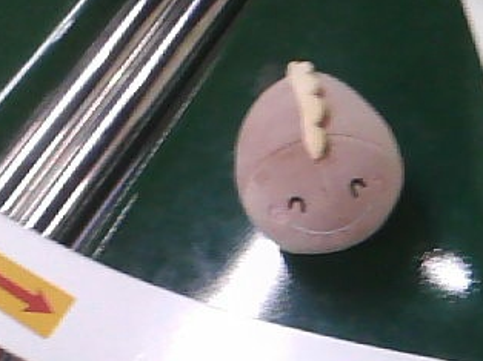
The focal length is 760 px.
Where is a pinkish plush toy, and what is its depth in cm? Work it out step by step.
Pixel: (317, 165)
Edges: (250, 109), (379, 226)
Size in the image = √((379 − 250)² + (226 − 109)²) = 174 px
Actual size ≈ 8.4 cm
Depth = focal length × actual size / size in the image = 760 × 8.4 / 174 = 36.7 cm
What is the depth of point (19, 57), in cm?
52.9
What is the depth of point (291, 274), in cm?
39.8
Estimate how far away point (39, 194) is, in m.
0.473
